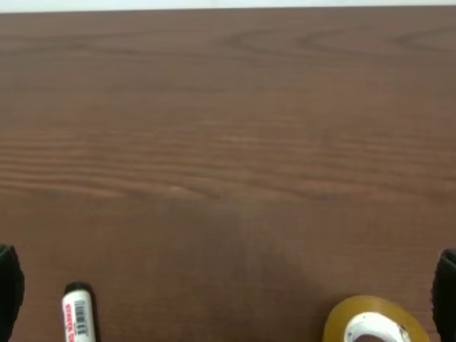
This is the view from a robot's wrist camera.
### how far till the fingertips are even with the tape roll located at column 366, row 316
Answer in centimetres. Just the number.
9.1

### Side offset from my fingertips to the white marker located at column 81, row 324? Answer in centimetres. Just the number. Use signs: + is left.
7.7

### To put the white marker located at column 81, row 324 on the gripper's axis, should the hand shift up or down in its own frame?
down

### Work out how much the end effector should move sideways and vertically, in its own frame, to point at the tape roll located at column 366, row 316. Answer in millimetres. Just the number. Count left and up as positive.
(-76, -125)

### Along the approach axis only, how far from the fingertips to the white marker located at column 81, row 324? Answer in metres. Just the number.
0.094

